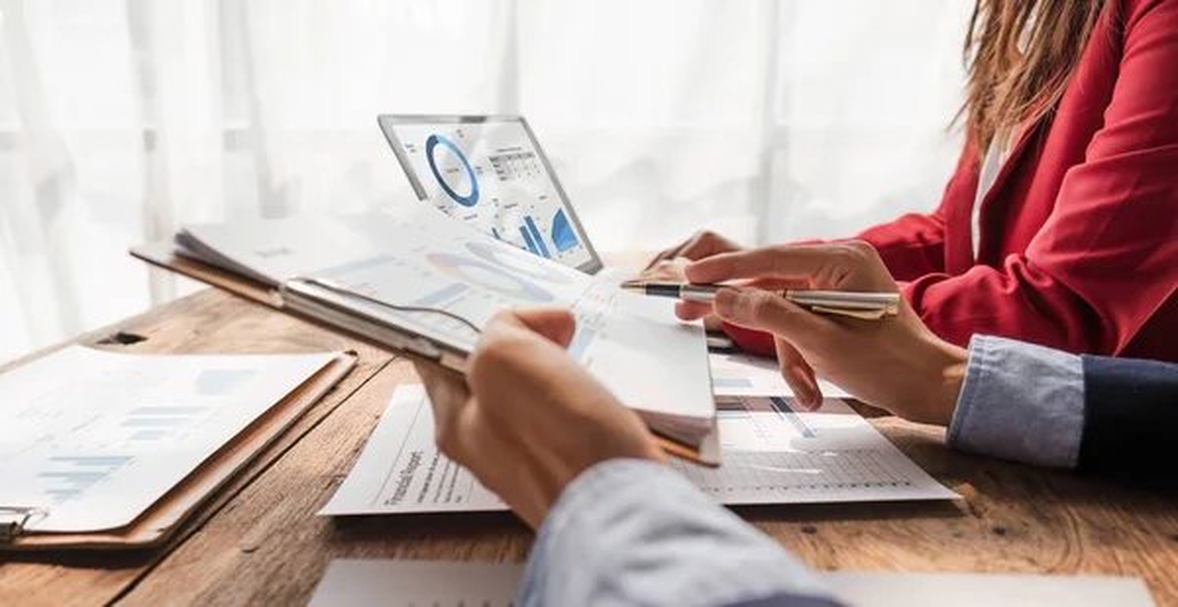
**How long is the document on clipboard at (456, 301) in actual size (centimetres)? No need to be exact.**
approx. 27 cm

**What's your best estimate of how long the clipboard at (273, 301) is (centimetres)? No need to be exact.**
approx. 27 cm

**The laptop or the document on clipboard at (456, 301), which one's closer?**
the document on clipboard

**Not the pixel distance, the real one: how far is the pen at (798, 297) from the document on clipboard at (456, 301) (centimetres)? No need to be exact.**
approx. 21 cm

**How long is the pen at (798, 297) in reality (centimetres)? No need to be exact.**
approx. 15 cm

